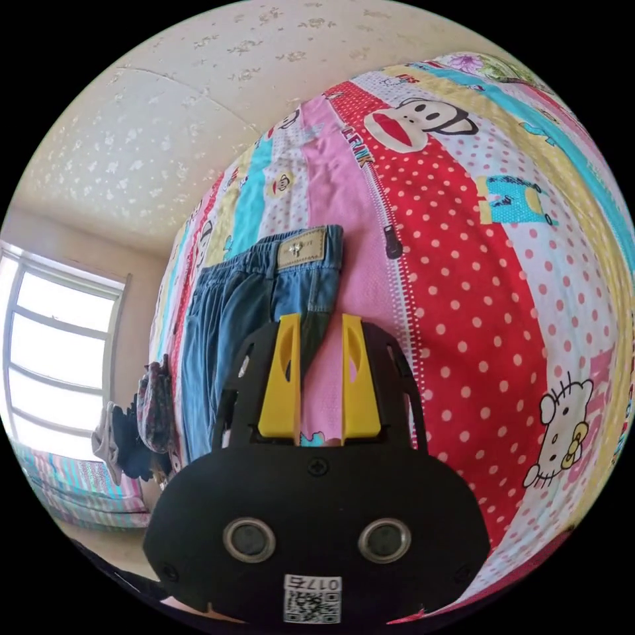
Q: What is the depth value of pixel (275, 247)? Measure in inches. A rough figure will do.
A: 10 in
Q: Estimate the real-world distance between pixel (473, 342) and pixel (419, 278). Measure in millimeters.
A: 68 mm
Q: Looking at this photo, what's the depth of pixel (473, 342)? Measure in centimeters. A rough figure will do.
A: 10 cm
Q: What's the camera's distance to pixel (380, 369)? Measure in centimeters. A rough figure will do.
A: 8 cm
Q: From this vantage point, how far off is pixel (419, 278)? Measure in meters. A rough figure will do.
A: 0.14 m
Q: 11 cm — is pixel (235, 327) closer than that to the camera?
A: no
